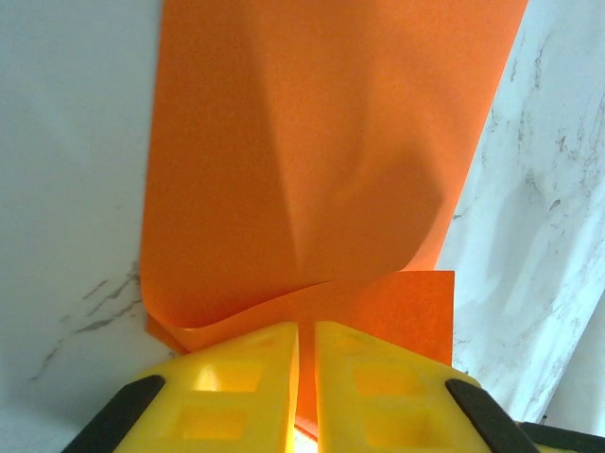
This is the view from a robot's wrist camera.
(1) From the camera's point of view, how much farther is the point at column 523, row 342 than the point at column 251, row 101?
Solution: 21.4 centimetres.
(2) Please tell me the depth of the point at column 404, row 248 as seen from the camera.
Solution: 11.1 centimetres.
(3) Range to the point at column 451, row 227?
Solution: 12.9 centimetres.
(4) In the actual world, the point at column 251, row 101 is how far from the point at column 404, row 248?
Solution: 6.8 centimetres.
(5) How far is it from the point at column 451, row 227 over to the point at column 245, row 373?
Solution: 9.0 centimetres.
